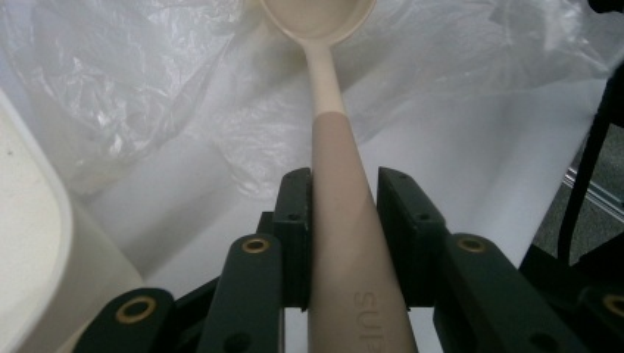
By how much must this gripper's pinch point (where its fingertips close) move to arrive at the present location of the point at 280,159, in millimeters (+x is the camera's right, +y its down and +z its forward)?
(-30, -18, 92)

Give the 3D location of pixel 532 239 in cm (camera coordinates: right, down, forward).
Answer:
(14.2, 4.0, 20.5)

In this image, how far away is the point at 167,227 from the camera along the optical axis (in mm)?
175

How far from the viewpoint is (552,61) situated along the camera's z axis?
30.4 centimetres

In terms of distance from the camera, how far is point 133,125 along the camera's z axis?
206 mm

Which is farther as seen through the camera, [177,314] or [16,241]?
[16,241]

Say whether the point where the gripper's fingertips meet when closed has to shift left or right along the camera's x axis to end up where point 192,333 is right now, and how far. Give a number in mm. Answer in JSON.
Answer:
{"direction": "left", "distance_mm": 34}

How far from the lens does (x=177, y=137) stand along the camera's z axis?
206 mm

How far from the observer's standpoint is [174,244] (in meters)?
0.170

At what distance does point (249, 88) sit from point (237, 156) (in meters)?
0.058

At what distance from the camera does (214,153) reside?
20.3cm

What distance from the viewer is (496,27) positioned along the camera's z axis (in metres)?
0.318

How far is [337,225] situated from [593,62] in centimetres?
37.4

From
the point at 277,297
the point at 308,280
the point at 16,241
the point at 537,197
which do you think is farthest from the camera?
the point at 537,197

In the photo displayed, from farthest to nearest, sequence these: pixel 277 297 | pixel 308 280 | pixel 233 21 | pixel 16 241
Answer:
pixel 233 21
pixel 16 241
pixel 308 280
pixel 277 297

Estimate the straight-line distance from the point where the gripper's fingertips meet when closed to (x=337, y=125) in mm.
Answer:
50

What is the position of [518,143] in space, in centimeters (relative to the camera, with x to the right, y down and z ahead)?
(15.9, -2.6, 24.5)

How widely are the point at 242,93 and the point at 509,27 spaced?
28.1 centimetres

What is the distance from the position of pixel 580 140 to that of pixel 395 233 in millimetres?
261

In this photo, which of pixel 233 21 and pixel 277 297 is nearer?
pixel 277 297

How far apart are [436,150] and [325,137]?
0.399 feet

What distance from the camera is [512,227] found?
0.677 ft

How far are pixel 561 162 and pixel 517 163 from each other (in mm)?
39

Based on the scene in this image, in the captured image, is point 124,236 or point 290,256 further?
point 124,236

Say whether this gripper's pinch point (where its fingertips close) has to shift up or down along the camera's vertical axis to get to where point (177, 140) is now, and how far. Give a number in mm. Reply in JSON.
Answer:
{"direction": "up", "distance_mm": 31}

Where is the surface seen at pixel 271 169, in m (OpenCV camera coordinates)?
(-0.026, -0.004, 0.202)

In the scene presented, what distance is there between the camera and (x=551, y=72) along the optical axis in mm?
294
